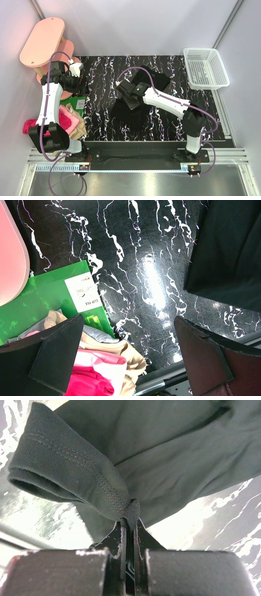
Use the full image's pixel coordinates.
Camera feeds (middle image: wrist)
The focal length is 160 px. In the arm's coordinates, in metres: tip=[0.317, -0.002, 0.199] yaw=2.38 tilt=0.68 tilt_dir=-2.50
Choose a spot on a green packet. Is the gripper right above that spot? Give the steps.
Green packet: pixel (49, 296)
Going straight down, the gripper lands at: (117, 290)
Offset right in the picture ~ -0.135 m
Offset up in the picture ~ -0.009 m
Picture right, in the arm's axes = (cos(yaw), sin(yaw)) = (cos(2.38), sin(2.38)) = (-0.724, 0.690)
Picture up, in the arm's axes = (-sin(yaw), cos(yaw)) = (-0.690, -0.724)
Move = offset right * picture right + offset up * picture up = -0.135 * (-0.724, 0.690) + (-0.009) * (-0.690, -0.724) = (0.104, -0.087) m
Target = tip + move = (0.317, -0.002) + (0.104, -0.087) = (0.421, -0.089) m
Length of the move = sqrt(0.104**2 + (-0.087)**2) = 0.136 m
Lined up (within 0.02 m)? 0.136 >= 0.02, so no
